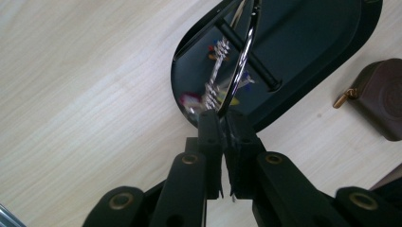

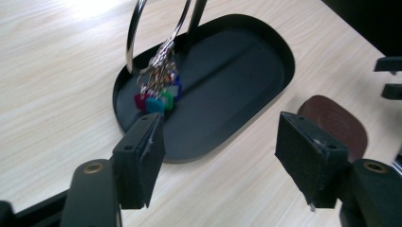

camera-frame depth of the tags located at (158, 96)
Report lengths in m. Along the camera's viewing axis, the tags located at (158, 96) are 0.226 m out.
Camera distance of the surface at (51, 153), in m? In this image, the depth of the surface at (51, 153) is roughly 0.219 m.
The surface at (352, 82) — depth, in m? The surface at (352, 82) appears at a camera distance of 0.391 m.
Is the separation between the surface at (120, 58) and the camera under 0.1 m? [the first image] No.
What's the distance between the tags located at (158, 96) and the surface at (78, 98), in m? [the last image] Measured point to point, the tags located at (158, 96) and the surface at (78, 98) are 0.105 m apart.
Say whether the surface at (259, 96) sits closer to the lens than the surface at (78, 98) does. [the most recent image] No.
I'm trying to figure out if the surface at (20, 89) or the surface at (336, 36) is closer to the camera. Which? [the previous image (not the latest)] Checking the surface at (20, 89) against the surface at (336, 36), the one with less depth is the surface at (20, 89).
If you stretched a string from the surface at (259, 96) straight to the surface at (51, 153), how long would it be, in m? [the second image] A straight line from the surface at (259, 96) to the surface at (51, 153) would be 0.278 m long.
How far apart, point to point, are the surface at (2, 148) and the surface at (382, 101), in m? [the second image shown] The surface at (382, 101) lies at a distance from the surface at (2, 148) of about 0.584 m.
